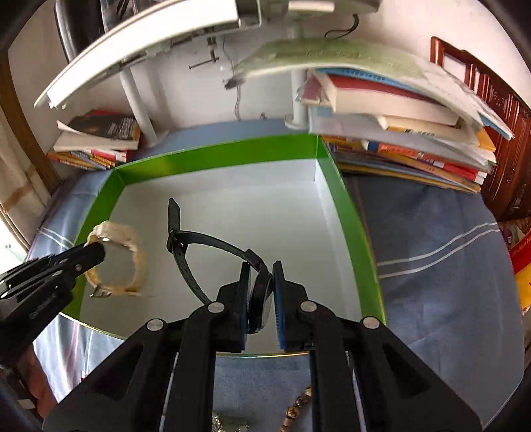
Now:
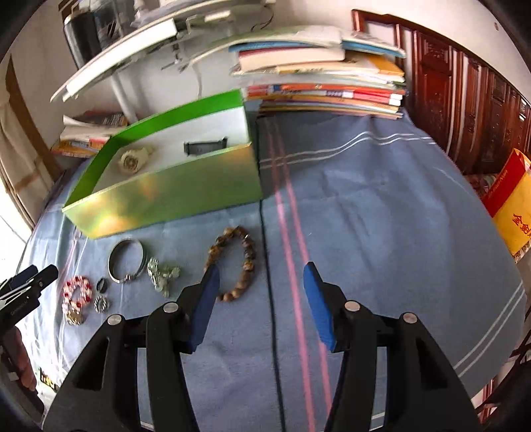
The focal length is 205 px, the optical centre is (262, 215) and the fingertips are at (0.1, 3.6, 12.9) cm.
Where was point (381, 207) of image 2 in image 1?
[458, 342]
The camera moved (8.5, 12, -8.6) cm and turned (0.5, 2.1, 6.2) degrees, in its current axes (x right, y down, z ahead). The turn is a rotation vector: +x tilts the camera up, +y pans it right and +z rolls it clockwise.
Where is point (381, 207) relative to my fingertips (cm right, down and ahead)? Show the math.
Same point in image 1: (458, 342)
Lens distortion: too large to triangulate
Depth ~ 19.6 cm
Right of the camera ~ 13.0 cm
Down from the camera ~ -1.0 cm
Offset = (right, down, depth) - fingertips = (13.0, -1.0, 19.6) - (0.1, 3.6, 12.9) = (12.9, -4.6, 6.7) cm
If I closed now, would that point be between the fingertips? no
